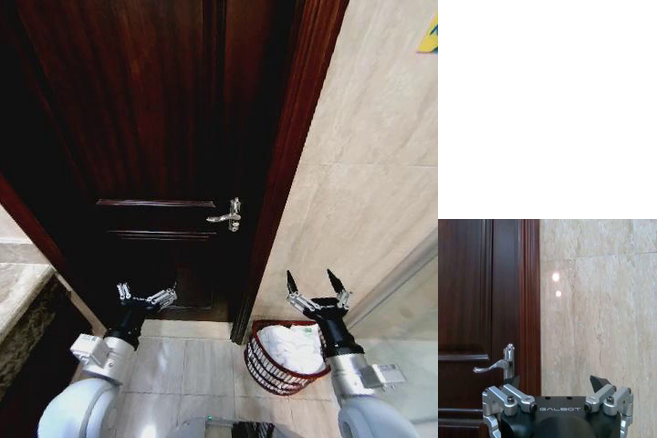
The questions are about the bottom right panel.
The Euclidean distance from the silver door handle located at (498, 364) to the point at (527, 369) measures 12.6 cm.
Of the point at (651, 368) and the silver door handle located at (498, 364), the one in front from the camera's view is the point at (651, 368).
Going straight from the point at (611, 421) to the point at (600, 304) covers 30.2 cm.
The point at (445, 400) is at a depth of 51.5 cm.
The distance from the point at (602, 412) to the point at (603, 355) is 27.1 cm.
